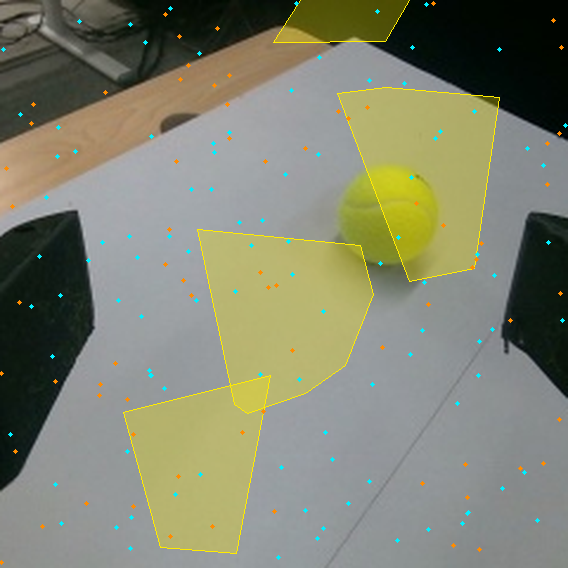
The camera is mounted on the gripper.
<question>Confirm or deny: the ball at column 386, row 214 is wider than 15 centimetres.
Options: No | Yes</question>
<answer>No</answer>
